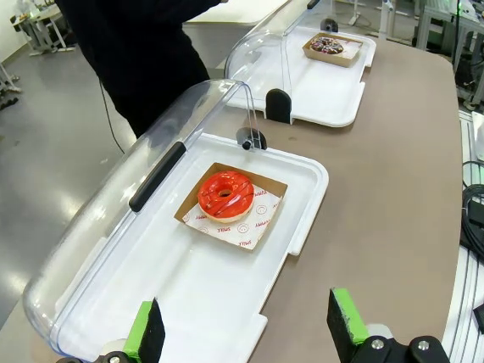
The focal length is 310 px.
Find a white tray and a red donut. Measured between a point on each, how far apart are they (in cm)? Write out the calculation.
White tray: at (212, 286), depth ≈ 43.9 cm
Red donut: at (226, 194), depth ≈ 49.5 cm
Gap across the image ≈ 13.7 cm
Depth gap = 49.5 - 43.9 = 5.6 cm
Distance = sqrt(gap across the image^2 + depth gap^2) = sqrt(13.7^2 + 5.6^2) = 14.8 cm
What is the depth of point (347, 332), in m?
0.102
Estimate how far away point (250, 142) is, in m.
0.526
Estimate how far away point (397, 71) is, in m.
0.701
